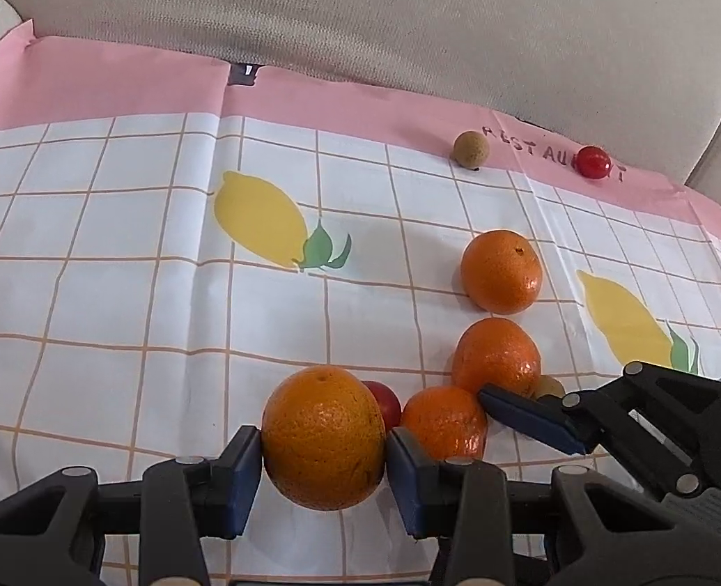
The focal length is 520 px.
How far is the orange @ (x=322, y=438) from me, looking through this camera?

13.1 cm

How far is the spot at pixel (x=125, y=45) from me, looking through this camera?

35.6 cm

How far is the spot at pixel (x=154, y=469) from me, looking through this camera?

9.5 cm

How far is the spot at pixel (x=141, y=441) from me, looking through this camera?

19.0 cm

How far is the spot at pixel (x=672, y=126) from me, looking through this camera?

49.3 cm

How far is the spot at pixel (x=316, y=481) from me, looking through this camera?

13.1 cm

